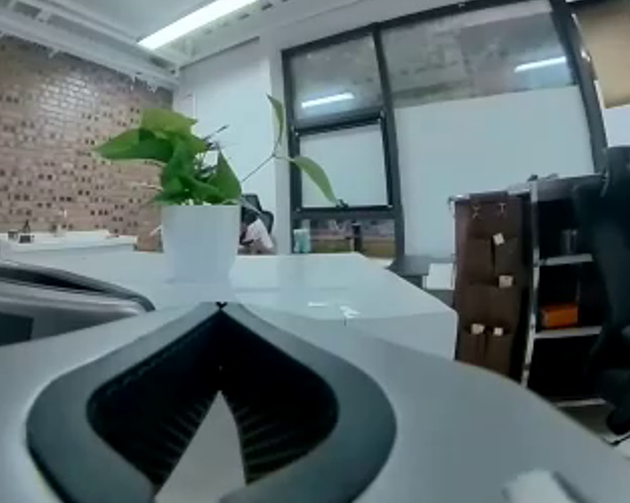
What's the distance from my viewpoint to the plant at [186, 180]? No need to be exact. Don't use digits.
Answer:
One foot.
the depth at pixel [69, 236]? No need to be exact. Don't use digits.
Answer:
Six feet.
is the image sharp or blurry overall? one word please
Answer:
blurry
More than 0.56 feet between the camera and pixel [335, 272]? Write 1 for yes and 0 for no.
Answer:
1
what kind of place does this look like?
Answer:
an office-like indoor room
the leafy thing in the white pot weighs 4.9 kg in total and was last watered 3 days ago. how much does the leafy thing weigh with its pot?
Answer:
it weighs 4.9 kg in total.
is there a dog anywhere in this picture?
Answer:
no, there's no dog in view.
